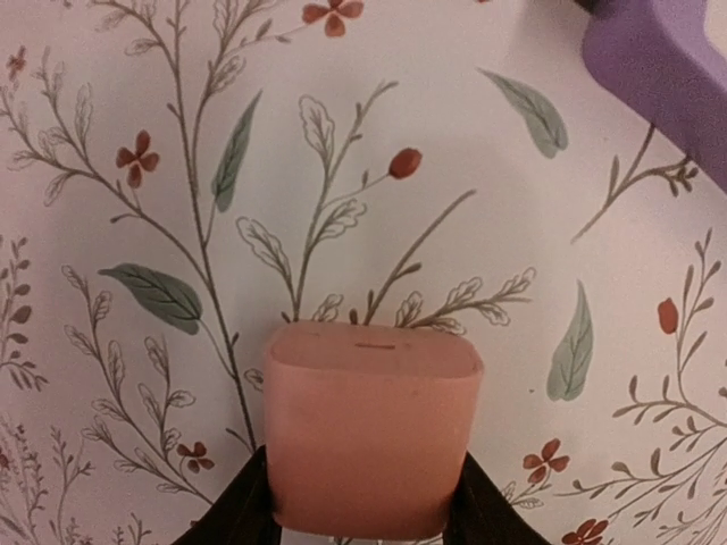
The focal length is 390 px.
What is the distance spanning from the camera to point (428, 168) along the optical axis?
0.275 ft

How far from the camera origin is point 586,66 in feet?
0.250

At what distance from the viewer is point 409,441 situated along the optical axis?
0.213 ft

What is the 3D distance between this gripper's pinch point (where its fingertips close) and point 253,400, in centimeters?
3.3

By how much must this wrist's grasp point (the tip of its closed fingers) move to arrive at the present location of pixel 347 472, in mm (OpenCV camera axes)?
(-3, -14, -26)

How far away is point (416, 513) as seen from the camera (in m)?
0.067

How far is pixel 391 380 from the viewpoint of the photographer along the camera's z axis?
0.063 meters

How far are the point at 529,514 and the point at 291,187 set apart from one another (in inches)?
4.67

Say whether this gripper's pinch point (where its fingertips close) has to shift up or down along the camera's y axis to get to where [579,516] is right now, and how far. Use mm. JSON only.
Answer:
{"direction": "down", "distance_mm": 30}

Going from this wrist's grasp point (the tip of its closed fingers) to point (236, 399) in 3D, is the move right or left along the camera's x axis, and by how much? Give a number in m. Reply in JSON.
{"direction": "left", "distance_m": 0.033}

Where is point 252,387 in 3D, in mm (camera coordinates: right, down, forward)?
(-28, 32, 95)

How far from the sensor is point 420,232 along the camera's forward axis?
0.086 meters

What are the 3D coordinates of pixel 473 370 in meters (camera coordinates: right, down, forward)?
(0.020, 0.019, 0.066)

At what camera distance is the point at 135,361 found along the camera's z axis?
0.097 meters

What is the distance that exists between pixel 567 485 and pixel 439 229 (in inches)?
3.48

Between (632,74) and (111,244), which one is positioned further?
(111,244)

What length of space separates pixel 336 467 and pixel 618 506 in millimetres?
107

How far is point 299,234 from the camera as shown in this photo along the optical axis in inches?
3.47

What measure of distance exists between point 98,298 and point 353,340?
7.8 cm

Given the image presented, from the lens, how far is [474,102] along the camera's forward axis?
0.265 feet

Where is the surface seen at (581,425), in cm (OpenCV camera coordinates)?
(6.2, 4.5, 9.1)

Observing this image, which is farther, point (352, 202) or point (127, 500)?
point (127, 500)

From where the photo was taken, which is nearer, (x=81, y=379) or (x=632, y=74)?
(x=632, y=74)

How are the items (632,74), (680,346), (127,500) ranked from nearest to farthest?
(632,74), (680,346), (127,500)

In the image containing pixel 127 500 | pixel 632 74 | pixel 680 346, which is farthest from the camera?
pixel 127 500

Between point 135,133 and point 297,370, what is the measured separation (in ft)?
0.249
